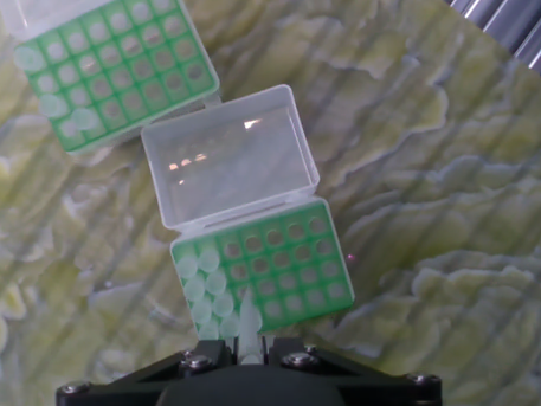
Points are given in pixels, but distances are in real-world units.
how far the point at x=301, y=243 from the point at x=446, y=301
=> 22.5 centimetres
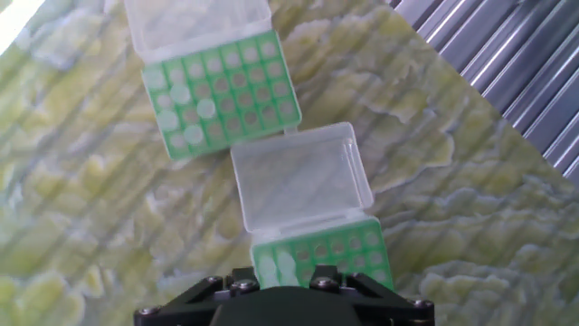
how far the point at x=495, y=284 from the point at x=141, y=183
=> 47.0 centimetres
